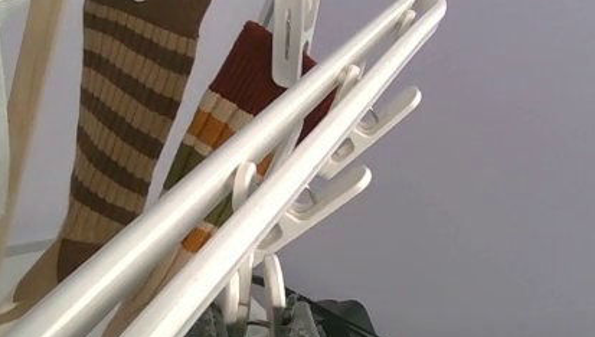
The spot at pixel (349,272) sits 33.7 in from the camera.
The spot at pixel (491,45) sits 28.8 in from the camera.
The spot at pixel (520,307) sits 28.6 in from the camera.
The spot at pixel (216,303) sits 4.9 in from the camera.
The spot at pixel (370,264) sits 32.9 in from the camera.
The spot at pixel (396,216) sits 31.9 in from the camera.
